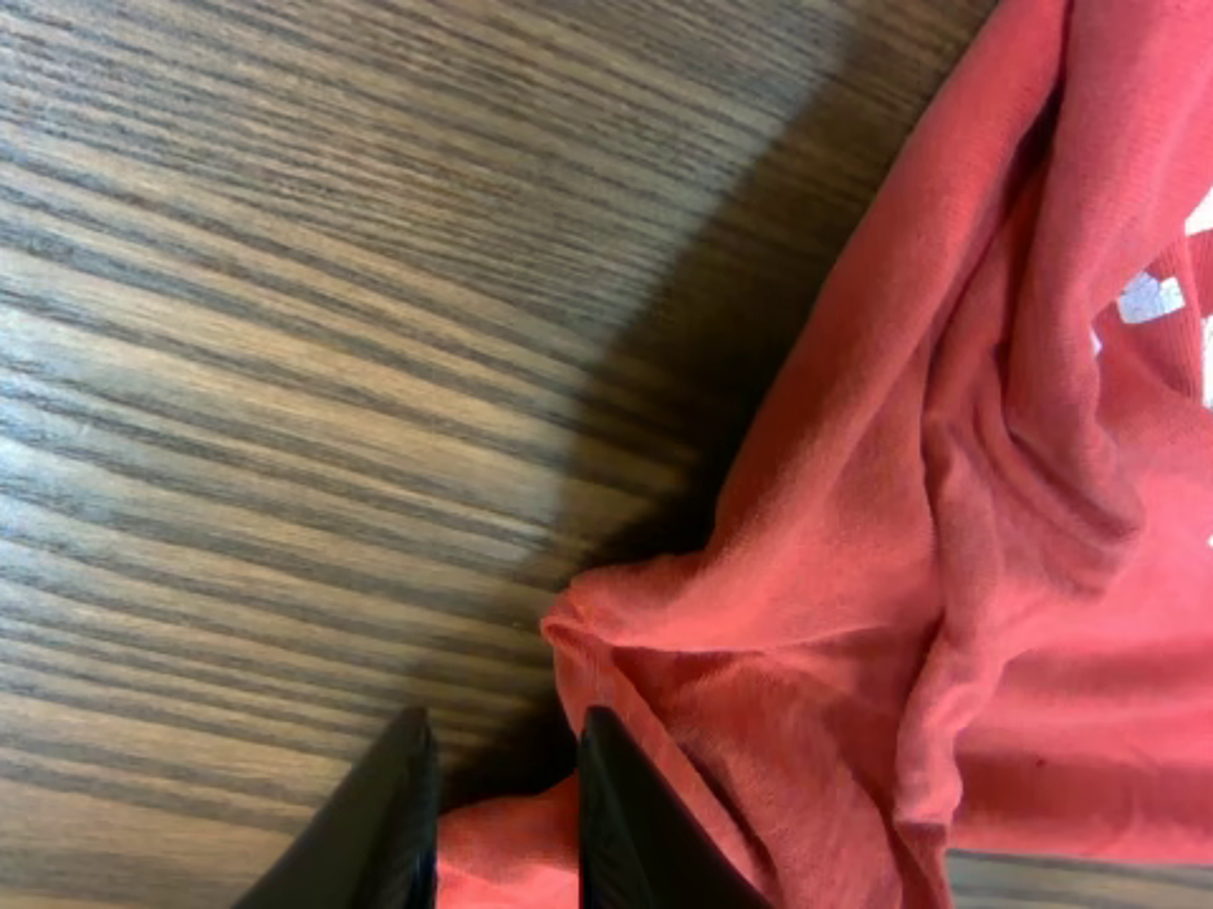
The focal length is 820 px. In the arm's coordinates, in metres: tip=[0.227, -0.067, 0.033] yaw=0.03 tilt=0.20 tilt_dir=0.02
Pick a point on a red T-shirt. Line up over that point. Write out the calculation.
Red T-shirt: pixel (976, 647)
Going straight down, the gripper lands at: (451, 530)
Offset right in the picture ~ 0.091 m
Offset up in the picture ~ -0.023 m
Picture right, in the arm's axes = (cos(yaw), sin(yaw)) = (cos(0.03), sin(0.03)) = (1.000, 0.030)
Picture up, in the arm's axes = (-sin(yaw), cos(yaw)) = (-0.030, 1.000)
Move = offset right * picture right + offset up * picture up = 0.091 * (1.000, 0.030) + (-0.023) * (-0.030, 1.000) = (0.092, -0.020) m
Goal = tip + move = (0.227, -0.067) + (0.092, -0.020) = (0.319, -0.087) m
Length of the move = sqrt(0.092**2 + (-0.020)**2) = 0.094 m
Lined up already (within 0.02 m)? 0.094 >= 0.02, so no
